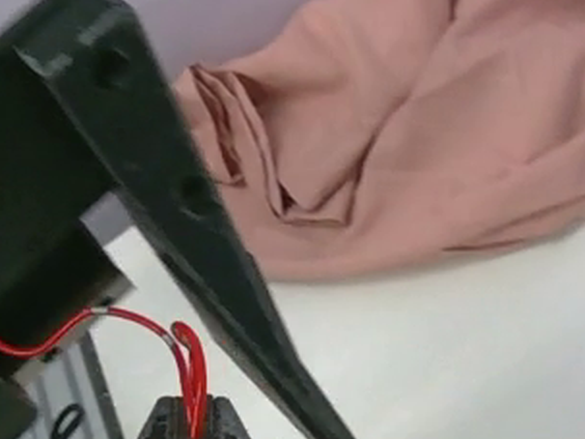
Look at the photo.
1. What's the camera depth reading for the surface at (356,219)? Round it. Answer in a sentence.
From the viewpoint of this photo, the surface at (356,219) is 58 cm away.
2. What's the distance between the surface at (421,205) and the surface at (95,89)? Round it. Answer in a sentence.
From the surface at (421,205) to the surface at (95,89) it is 41 cm.
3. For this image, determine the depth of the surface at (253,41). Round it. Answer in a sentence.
The depth at the surface at (253,41) is 70 cm.
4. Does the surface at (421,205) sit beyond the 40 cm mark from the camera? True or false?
true
